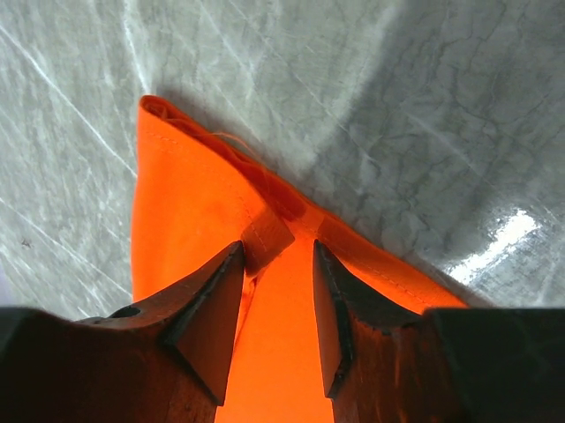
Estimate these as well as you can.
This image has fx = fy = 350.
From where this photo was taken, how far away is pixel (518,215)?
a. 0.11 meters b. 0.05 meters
a. 0.11 meters
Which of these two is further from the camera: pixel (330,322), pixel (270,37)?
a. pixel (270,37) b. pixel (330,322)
a. pixel (270,37)
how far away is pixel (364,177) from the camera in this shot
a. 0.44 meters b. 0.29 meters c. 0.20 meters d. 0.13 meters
d. 0.13 meters
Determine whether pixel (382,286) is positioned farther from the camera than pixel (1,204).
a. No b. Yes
a. No
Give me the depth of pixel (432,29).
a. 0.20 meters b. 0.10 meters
b. 0.10 meters
